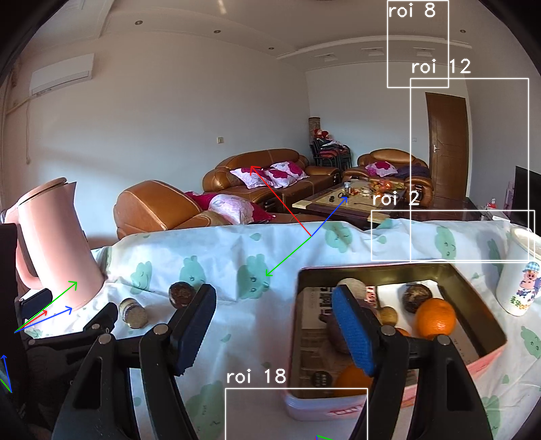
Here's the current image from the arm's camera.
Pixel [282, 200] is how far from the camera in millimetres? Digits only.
2308
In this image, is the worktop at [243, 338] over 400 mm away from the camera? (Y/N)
N
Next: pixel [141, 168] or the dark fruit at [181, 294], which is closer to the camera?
dark fruit at [181, 294]
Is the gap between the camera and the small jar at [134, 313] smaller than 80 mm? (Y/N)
N
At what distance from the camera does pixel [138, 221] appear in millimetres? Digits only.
1145
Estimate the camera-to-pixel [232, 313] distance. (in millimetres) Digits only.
219
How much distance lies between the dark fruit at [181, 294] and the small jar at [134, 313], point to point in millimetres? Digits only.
67
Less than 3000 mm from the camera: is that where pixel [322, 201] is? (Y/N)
Y
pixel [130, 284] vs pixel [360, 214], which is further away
pixel [360, 214]
